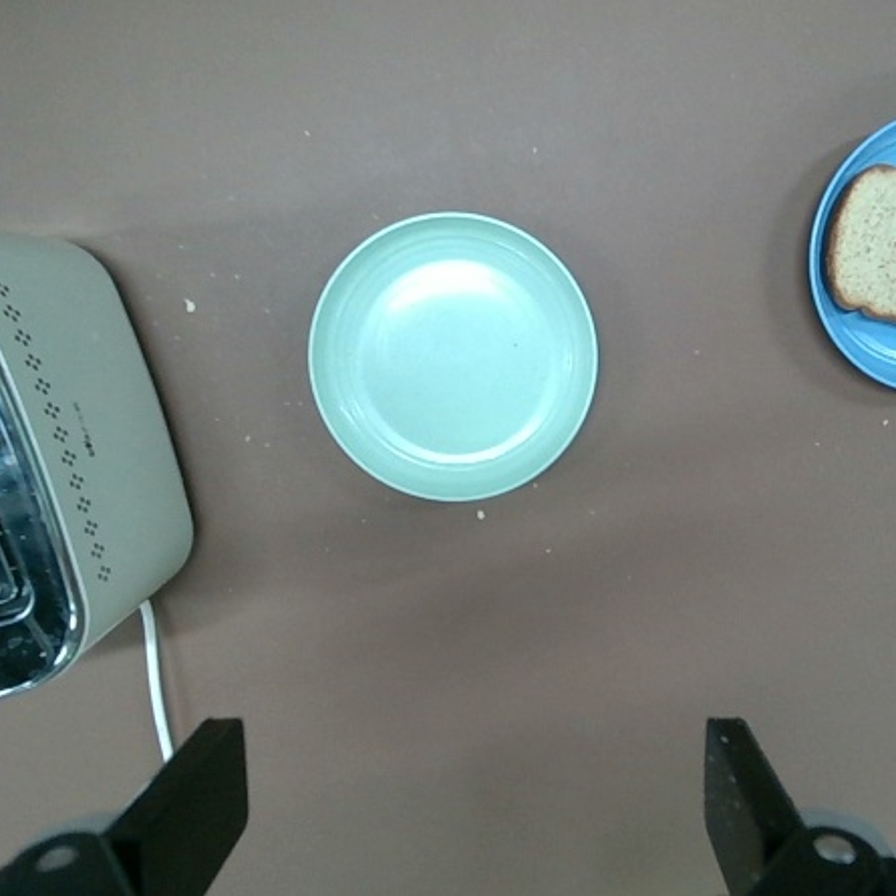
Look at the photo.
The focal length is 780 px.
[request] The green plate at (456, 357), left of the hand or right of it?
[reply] left
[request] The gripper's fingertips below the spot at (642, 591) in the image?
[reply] yes
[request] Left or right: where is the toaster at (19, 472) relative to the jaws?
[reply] left
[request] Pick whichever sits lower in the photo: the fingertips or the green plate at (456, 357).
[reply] the fingertips
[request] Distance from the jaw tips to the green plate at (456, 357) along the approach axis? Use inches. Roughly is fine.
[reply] 16 in
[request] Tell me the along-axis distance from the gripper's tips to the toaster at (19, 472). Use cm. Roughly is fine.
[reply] 22 cm
